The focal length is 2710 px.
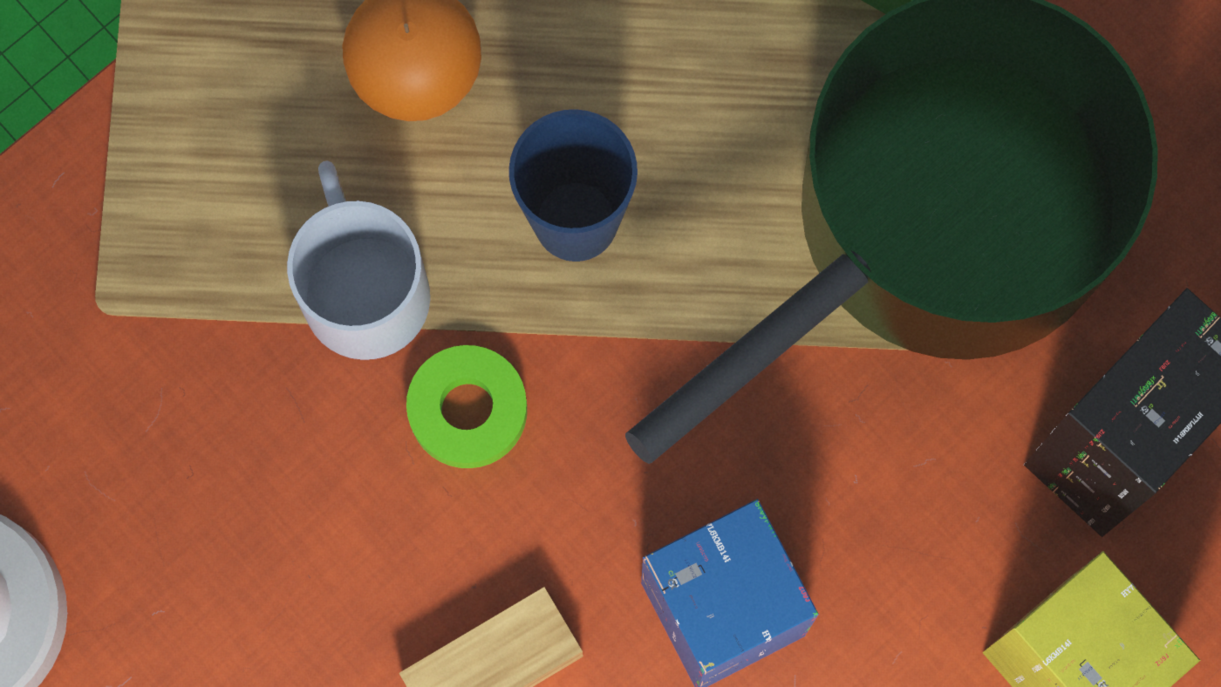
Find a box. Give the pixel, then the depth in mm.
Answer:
(727, 595), 1499 mm

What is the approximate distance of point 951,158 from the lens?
5.472ft

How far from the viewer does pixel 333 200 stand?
159.4 centimetres

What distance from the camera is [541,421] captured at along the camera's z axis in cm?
164.0

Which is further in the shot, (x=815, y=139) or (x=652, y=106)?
(x=652, y=106)

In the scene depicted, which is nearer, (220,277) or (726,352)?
(726,352)

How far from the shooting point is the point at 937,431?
1638 mm

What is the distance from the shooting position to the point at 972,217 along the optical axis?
5.445 ft

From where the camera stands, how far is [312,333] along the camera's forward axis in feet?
5.42

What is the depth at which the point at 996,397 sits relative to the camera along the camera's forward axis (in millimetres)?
1642

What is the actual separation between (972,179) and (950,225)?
0.03m

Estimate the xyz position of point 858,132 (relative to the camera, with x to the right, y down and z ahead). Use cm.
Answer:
(15.3, -13.1, 167.2)

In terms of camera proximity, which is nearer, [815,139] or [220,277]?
[815,139]

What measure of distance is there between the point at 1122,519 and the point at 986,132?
0.27 m

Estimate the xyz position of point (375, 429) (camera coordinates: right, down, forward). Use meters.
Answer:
(-0.142, 0.052, 1.639)

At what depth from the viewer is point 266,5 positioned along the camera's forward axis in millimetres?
1694

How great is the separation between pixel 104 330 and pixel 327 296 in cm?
13.8

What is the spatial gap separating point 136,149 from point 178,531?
0.24 metres
